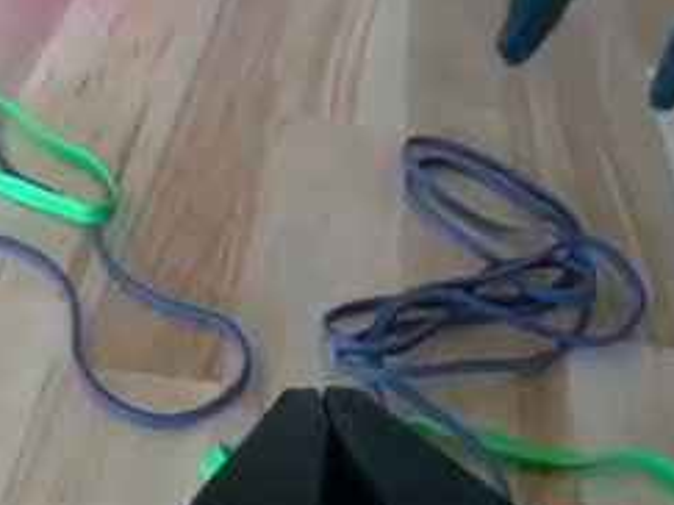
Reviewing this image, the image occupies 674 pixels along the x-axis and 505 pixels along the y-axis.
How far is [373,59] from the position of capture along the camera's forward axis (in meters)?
0.341

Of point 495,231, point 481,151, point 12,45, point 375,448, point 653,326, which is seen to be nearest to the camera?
point 375,448

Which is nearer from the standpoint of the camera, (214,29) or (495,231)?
(495,231)

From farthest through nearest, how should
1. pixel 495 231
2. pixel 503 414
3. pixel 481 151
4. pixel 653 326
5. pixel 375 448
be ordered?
pixel 481 151
pixel 495 231
pixel 653 326
pixel 503 414
pixel 375 448

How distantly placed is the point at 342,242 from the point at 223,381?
0.204 ft

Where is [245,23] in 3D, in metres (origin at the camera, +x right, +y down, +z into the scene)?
(-0.037, -0.090, 0.353)

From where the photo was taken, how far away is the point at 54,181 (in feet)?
0.901

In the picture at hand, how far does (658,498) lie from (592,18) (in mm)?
225

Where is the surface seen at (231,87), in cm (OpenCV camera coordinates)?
(-3.8, -5.9, 32.0)

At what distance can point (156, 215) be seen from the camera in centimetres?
26.8

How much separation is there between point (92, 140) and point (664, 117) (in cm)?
19.8

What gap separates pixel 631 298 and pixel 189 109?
15.4 cm

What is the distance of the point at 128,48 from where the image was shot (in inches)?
13.11

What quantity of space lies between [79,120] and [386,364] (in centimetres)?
14.0

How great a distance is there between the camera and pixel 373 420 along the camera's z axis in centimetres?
9.5

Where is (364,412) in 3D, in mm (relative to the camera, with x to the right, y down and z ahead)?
(3, 17, 98)

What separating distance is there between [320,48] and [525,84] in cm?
7.7

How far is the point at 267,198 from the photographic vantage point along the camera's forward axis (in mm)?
278

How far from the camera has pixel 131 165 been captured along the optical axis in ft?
0.931

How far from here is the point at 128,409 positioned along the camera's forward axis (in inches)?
8.43

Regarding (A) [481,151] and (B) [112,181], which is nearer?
(B) [112,181]

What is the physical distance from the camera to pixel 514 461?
216mm

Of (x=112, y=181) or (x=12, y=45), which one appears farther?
(x=12, y=45)
